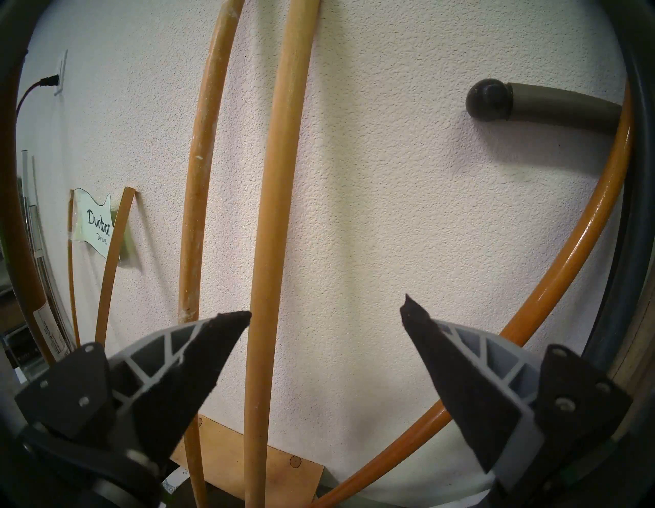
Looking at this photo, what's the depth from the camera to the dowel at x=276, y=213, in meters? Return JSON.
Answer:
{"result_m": 0.239}
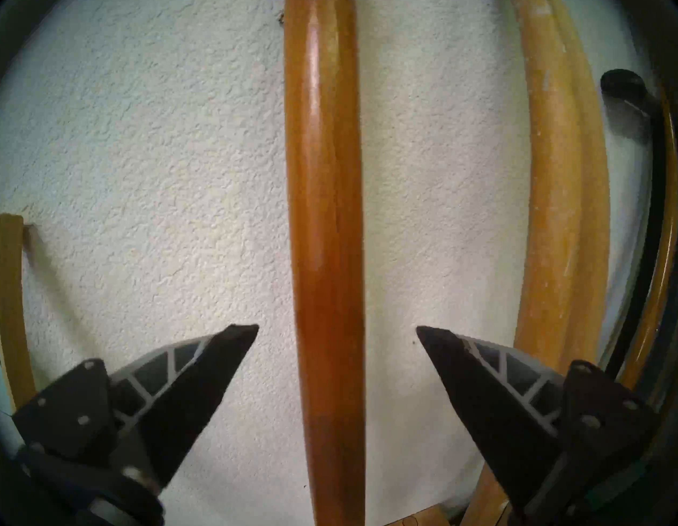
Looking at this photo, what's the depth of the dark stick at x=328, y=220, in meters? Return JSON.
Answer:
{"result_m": 0.087}
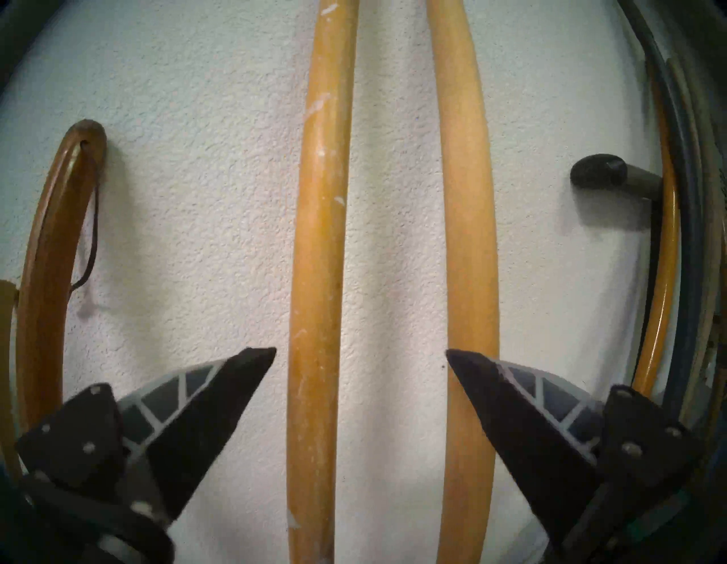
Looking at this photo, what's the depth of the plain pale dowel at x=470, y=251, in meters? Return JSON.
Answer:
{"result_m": 0.153}
